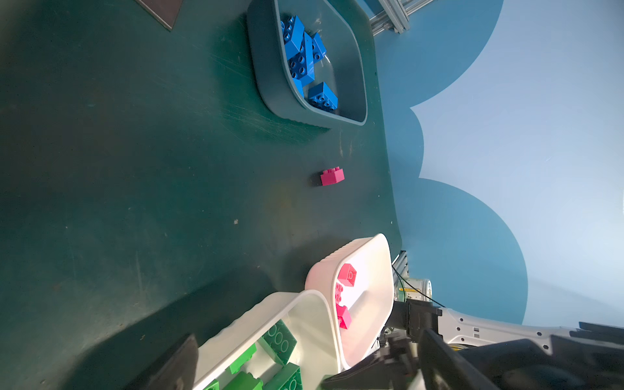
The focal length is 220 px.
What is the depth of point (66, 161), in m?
0.152
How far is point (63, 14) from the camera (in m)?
0.155
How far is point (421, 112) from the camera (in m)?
0.681
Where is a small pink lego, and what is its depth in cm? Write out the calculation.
Pixel: (332, 175)
Endpoints: (321, 178), (343, 173)
Size in the image = √((343 − 321)² + (178 − 173)²) = 23 px
Actual size ≈ 4.3 cm
Distance = focal length × actual size ÷ size in the image = 220 × 4.3 ÷ 23 = 41.1 cm
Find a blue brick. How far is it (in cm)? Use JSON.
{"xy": [319, 50], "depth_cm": 36.0}
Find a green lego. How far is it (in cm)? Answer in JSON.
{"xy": [278, 342], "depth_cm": 26.4}
